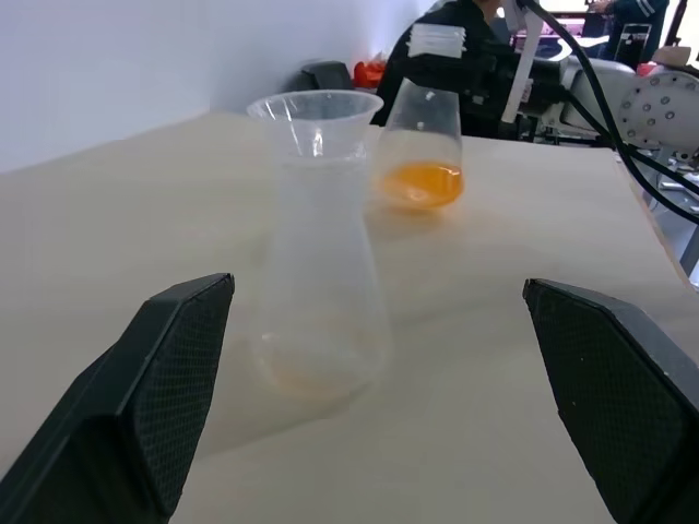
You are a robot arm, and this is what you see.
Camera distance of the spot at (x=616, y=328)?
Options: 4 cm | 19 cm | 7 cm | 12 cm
7 cm

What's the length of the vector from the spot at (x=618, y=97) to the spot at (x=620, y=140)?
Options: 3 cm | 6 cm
3 cm

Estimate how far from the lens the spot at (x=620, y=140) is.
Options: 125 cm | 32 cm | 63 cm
32 cm

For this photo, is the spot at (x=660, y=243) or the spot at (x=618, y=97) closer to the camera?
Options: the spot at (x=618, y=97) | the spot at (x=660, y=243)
the spot at (x=618, y=97)

